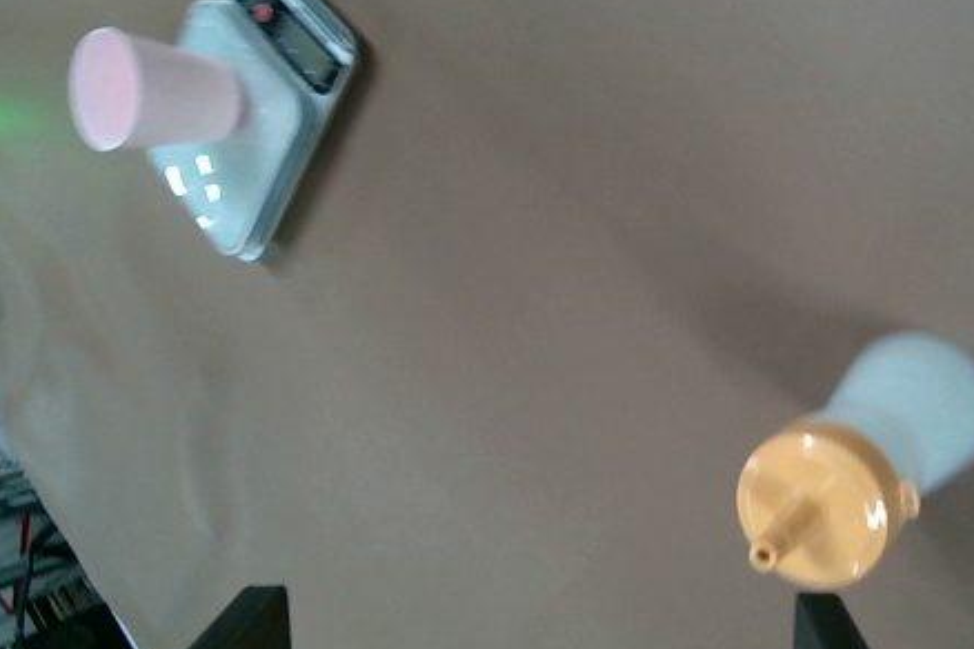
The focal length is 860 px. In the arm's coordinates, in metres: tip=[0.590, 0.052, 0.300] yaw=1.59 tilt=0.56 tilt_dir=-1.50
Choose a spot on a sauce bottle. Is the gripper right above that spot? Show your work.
Sauce bottle: at (877, 474)
Going straight down, the gripper lands at: (892, 354)
Offset right in the picture ≈ 0.024 m
Offset up in the picture ≈ -0.016 m
Picture right, in the arm's axes = (cos(yaw), sin(yaw)) = (cos(1.59), sin(1.59)) = (-0.019, 1.000)
Picture up, in the arm's axes = (-sin(yaw), cos(yaw)) = (-1.000, -0.019)
Move = offset right × picture right + offset up × picture up = 0.024 × (-0.019, 1.000) + (-0.016) × (-1.000, -0.019) = (0.016, 0.024) m
Target = tip + move = (0.590, 0.052) + (0.016, 0.024) = (0.606, 0.076) m
Distance to move = √(0.016² + 0.024²) = 0.029 m
Lined up (within 0.02 m)? 0.029 ≥ 0.02, so no
